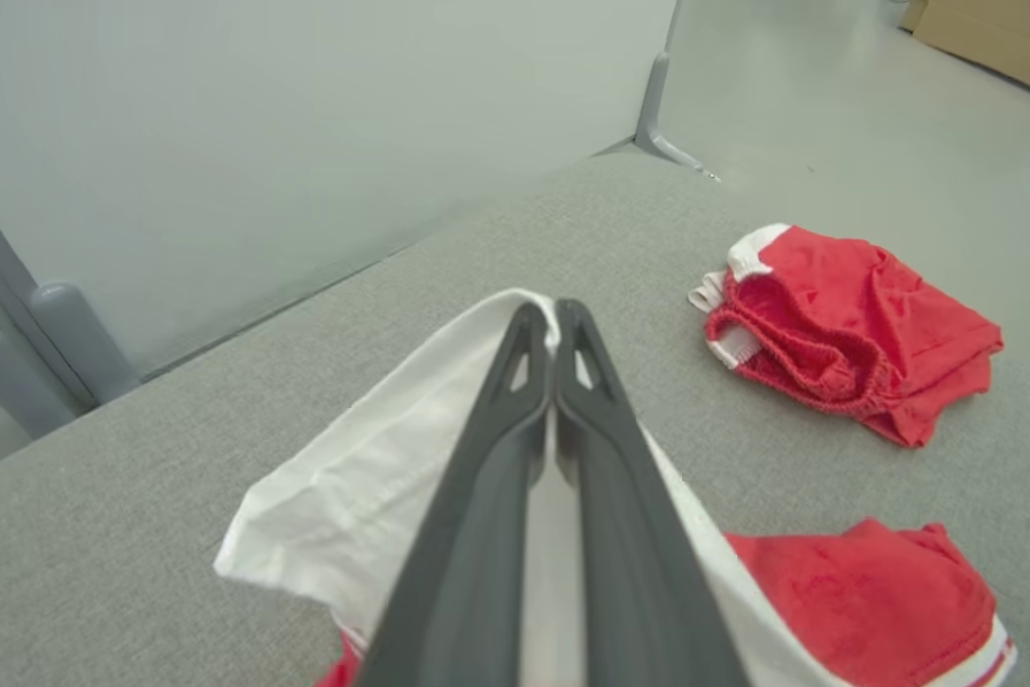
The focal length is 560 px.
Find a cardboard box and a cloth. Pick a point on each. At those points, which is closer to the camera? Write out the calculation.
Cardboard box: pixel (1012, 17), depth ≈ 180.8 cm
Cloth: pixel (834, 327), depth ≈ 32.1 cm
Compare the depths: 32.1 < 180.8
Answer: cloth
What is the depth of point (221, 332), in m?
0.67
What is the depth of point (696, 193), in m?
0.50
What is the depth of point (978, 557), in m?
0.28
